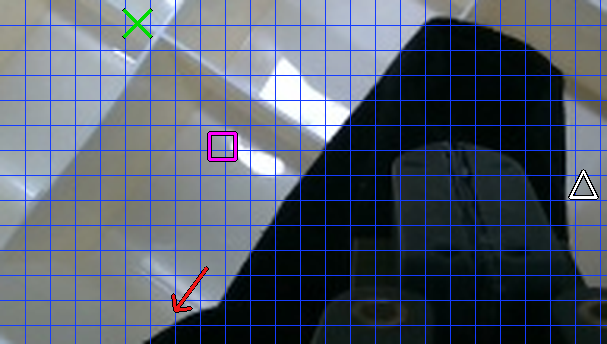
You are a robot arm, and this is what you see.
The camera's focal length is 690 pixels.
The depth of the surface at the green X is 17 cm.
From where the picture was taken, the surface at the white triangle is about 19 cm away.
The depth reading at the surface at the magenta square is 21 cm.
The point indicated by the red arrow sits 20 cm from the camera.
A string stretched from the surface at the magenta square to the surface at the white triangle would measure 11 cm.
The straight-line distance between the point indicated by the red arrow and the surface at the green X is 8 cm.
